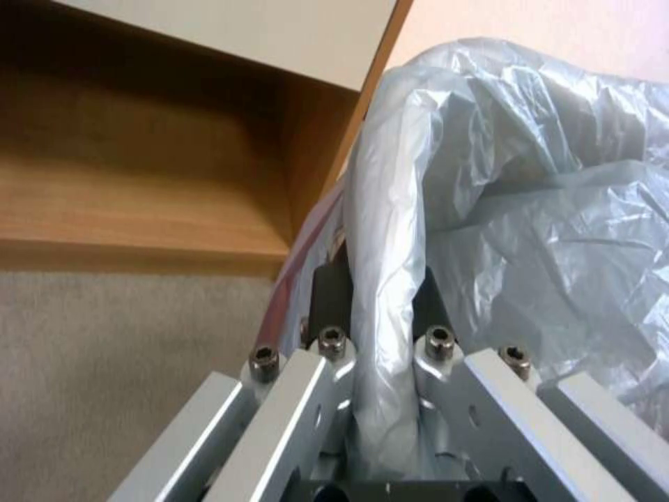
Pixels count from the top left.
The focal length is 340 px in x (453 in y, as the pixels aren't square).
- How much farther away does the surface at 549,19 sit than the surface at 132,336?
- 34.9 centimetres.
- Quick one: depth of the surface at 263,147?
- 53.8 centimetres.
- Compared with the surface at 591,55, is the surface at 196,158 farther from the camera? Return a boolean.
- False
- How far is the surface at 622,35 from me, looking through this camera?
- 83.6 centimetres.
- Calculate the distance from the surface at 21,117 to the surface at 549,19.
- 96.6 centimetres.
